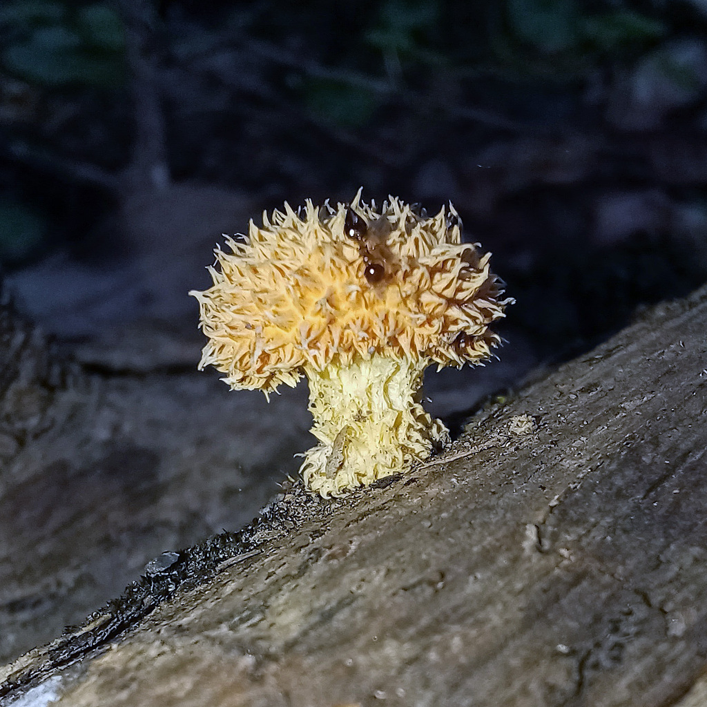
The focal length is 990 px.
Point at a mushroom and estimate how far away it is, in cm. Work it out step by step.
Position in the image: (351, 325)
Opposite edges: (209, 268), (480, 362)
Size in pixels = sqrt((480 - 209)**2 + (362 - 268)**2) = 287 px
Actual size ~ 3.1 cm
Depth = focal length * actual size / size in pixels = 990 * 3.1 / 287 = 10.7 cm
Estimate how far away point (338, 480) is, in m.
0.116
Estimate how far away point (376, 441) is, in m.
0.114
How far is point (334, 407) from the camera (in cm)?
11.5
